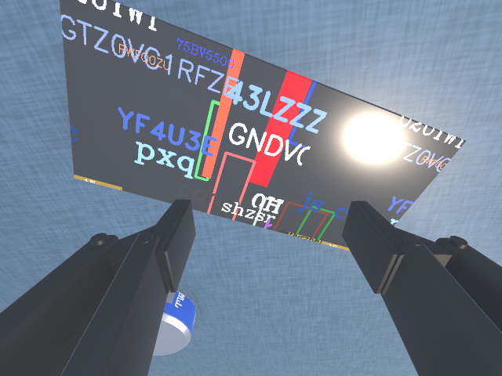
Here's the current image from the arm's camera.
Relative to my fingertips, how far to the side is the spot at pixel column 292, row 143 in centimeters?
1.6 cm to the right.
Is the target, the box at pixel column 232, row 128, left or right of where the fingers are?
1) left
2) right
1) left
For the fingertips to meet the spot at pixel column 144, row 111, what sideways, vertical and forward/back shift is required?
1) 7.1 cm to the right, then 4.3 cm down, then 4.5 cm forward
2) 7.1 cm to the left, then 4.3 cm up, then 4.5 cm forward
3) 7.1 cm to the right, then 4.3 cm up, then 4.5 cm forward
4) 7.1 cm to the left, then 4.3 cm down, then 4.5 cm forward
2) 7.1 cm to the left, then 4.3 cm up, then 4.5 cm forward
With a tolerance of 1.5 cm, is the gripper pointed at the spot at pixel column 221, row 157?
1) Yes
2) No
2) No
